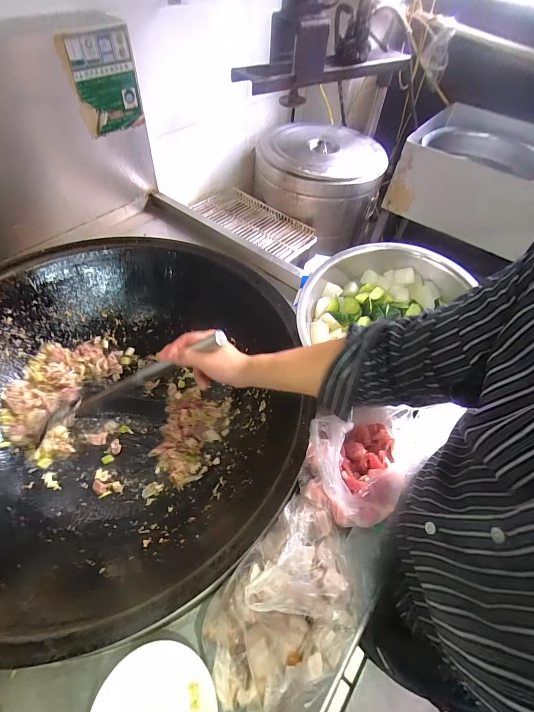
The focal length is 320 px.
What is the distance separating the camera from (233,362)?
475 millimetres

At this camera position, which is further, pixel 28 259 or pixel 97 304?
pixel 97 304

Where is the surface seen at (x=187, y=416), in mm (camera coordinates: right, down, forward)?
(-206, 156, 817)

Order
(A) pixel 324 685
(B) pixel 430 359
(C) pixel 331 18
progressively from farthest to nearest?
(C) pixel 331 18, (A) pixel 324 685, (B) pixel 430 359

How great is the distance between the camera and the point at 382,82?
1207 millimetres

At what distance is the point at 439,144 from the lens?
1.381 m

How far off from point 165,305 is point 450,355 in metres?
0.763

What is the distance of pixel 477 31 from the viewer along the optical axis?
1257 mm

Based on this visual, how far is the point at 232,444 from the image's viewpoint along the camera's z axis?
74.6 cm

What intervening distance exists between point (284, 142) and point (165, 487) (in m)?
1.337

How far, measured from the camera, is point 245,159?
4.975 feet

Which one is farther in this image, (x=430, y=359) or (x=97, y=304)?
(x=97, y=304)

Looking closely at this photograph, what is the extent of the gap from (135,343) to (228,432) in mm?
396

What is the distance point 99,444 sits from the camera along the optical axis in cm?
79.1

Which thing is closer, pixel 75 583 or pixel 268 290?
pixel 75 583

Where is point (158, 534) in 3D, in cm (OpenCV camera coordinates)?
(-20.8, 34.2, 60.5)

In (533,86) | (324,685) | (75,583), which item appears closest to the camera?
(324,685)

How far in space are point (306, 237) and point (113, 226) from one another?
0.692 metres

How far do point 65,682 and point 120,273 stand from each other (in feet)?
2.655

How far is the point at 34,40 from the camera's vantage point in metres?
0.633

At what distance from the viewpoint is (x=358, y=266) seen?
29.14 inches

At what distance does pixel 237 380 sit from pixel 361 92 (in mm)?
1602

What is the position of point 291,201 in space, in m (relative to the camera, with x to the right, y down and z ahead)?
(0.097, -0.628, 1.283)
